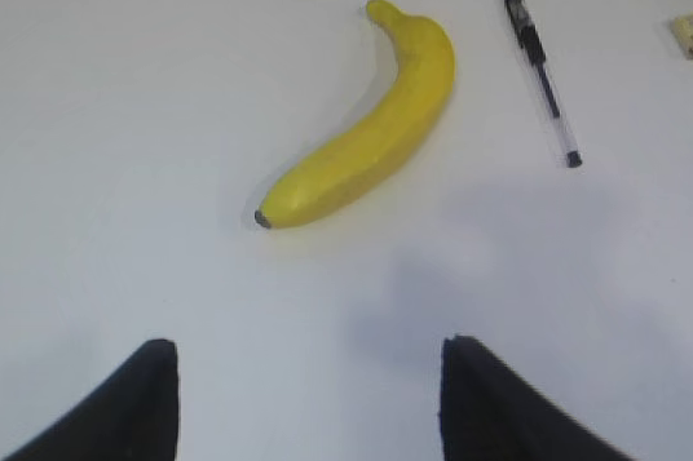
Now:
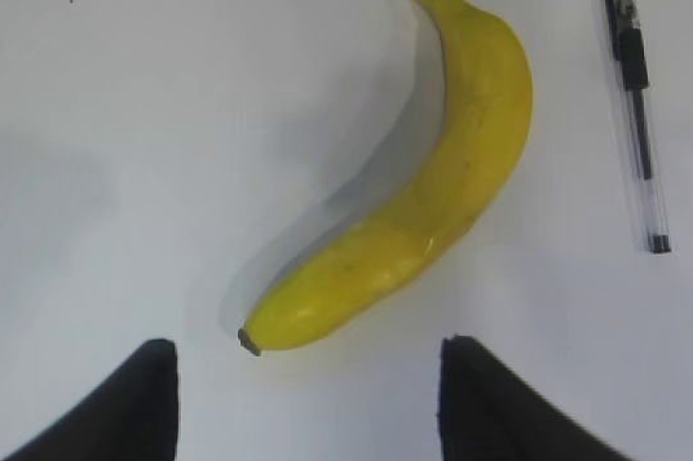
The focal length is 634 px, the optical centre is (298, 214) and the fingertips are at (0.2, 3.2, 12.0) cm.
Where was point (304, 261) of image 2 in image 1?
[300, 164]
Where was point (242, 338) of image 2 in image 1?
[257, 217]
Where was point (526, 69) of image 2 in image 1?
[448, 40]
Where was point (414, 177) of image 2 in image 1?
[374, 105]
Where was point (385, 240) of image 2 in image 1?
[362, 145]
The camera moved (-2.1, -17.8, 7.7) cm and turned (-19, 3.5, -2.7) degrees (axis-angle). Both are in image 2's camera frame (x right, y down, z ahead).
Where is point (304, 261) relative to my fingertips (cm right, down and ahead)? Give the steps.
In image 1: (300, 164)
Lens distortion: small
Corrected for the turn = (300, 164) rotated by (19, -3.5, 2.7) degrees = (267, -63)
Shift in y = -63 - 261 = -324 px
Pixels from centre = -63 - 214 = -277 px
Depth = (focal length * move down - pixels from centre * move ahead) / shift = (634 * (-17.8) - (-277) * 7.7) / (-324) = (-11285.2 - (-2132.9)) / (-324) = -9152.3 / (-324) = 28.2 cm
Right of the camera = (x - centre x) * depth / focal length = (304 - 298) * 28.2 / 634 = 0.3 cm
Down from the camera = (y - centre y) * depth / focal length = (261 - 214) * 28.2 / 634 = 2.1 cm
From the fingertips = (right, down, depth) - fingertips = (0.3, 2.1, 28.2) - (0.2, 3.2, 12.0) = (0.1, -1.1, 16.2) cm
Between the fingers? no
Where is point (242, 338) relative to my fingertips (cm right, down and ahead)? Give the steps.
In image 1: (257, 217)
Lens distortion: small
Corrected for the turn = (257, 217) rotated by (19, -3.5, 2.7) degrees = (219, -5)
Shift in y = -5 - 338 = -343 px
Pixels from centre = -5 - 214 = -219 px
Depth = (focal length * move down - pixels from centre * move ahead) / shift = (634 * (-17.8) - (-219) * 7.7) / (-343) = (-11285.2 - (-1686.3)) / (-343) = -9598.9 / (-343) = 28.0 cm
Right of the camera = (x - centre x) * depth / focal length = (242 - 298) * 28.0 / 634 = -2.5 cm
Down from the camera = (y - centre y) * depth / focal length = (338 - 214) * 28.0 / 634 = 5.5 cm
From the fingertips = (right, down, depth) - fingertips = (-2.5, 5.5, 28.0) - (0.2, 3.2, 12.0) = (-2.7, 2.3, 16.0) cm
Between the fingers? no
